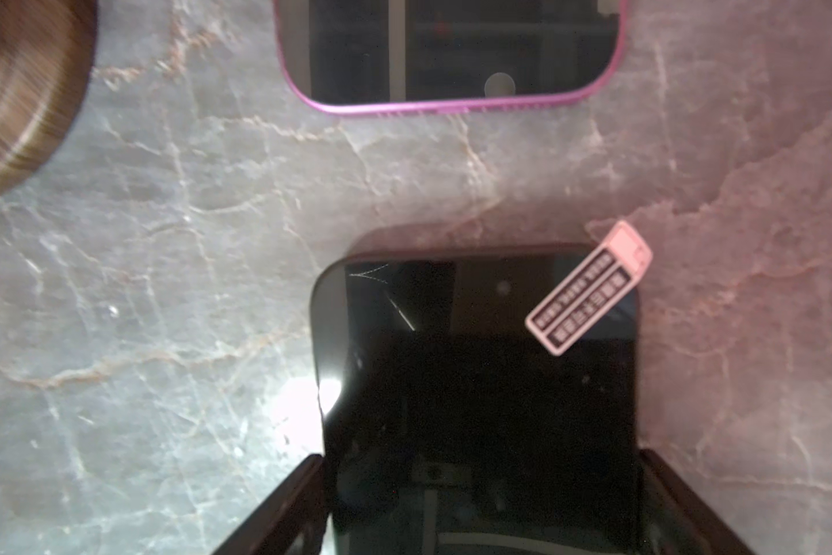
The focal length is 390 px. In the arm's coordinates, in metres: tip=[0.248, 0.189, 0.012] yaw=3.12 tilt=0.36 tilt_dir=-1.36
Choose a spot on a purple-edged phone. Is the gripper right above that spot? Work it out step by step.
Purple-edged phone: at (451, 16)
Where the gripper would land: (469, 477)
Gap right in the picture ~ -0.003 m
Gap up in the picture ~ 0.096 m
Picture right, in the arm's axes = (cos(yaw), sin(yaw)) = (cos(3.12), sin(3.12)) = (-1.000, 0.022)
Picture up, in the arm's axes = (-sin(yaw), cos(yaw)) = (-0.022, -1.000)
Move = gap right * picture right + gap up * picture up = -0.003 * (-1.000, 0.022) + 0.096 * (-0.022, -1.000) = (0.001, -0.096) m
Goal = tip + move = (0.248, 0.189) + (0.001, -0.096) = (0.249, 0.093) m
Distance to move = sqrt(0.001**2 + (-0.096)**2) = 0.096 m
Lined up (within 0.02 m)? 0.096 >= 0.02, so no
